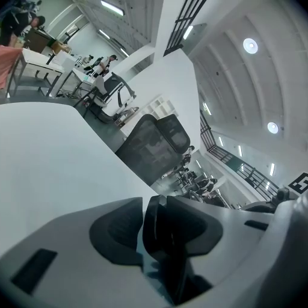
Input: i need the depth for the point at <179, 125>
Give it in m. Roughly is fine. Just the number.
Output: 0.7
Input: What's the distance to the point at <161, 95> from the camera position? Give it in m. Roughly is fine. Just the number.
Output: 2.9
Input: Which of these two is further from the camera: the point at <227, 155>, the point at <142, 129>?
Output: point at <227, 155>
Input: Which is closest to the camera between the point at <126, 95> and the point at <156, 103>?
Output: point at <126, 95>
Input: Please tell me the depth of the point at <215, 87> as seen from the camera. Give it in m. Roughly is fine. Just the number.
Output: 4.7
